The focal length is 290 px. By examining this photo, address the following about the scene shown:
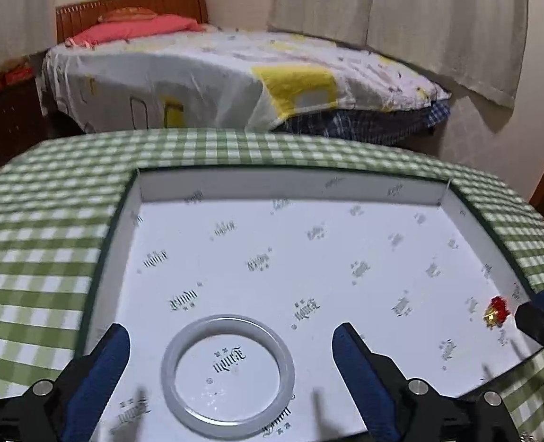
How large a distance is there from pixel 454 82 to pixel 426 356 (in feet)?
5.53

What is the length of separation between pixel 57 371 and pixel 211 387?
0.09 metres

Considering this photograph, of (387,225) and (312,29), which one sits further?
(312,29)

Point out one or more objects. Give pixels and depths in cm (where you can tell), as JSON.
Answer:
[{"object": "ornament", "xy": [497, 313]}, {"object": "shallow tray", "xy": [326, 187], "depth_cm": 26.9}, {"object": "pale translucent bangle", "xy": [228, 371]}]

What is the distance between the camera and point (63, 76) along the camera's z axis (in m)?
1.10

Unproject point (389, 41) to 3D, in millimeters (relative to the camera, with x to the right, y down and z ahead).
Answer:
(714, -1052, 1371)

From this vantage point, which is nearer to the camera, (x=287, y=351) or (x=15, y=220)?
(x=287, y=351)

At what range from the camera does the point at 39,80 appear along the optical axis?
4.659ft

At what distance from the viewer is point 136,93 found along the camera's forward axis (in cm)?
65.4

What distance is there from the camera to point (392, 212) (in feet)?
0.91

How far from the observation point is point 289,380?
0.14m

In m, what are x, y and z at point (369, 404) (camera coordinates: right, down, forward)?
(0.033, 0.056, 0.075)

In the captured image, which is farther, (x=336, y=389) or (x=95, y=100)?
(x=95, y=100)

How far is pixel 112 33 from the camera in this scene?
1.37m

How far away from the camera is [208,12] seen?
2.20 metres

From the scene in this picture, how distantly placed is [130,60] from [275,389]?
0.83 m

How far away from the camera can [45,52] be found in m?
1.34

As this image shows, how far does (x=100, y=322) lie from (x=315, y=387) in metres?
0.12
